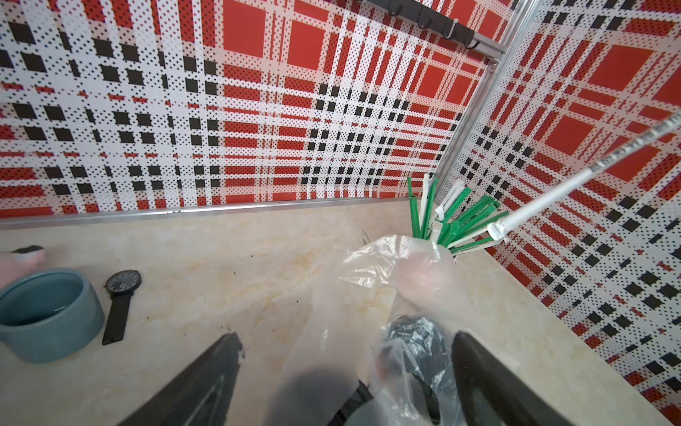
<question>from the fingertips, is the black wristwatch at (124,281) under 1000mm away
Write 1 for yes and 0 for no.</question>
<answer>1</answer>
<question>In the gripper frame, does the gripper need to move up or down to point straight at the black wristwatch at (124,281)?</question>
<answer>down</answer>
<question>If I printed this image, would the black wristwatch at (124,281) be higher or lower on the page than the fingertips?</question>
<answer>higher</answer>
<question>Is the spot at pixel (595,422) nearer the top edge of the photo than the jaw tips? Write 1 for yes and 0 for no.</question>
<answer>0</answer>
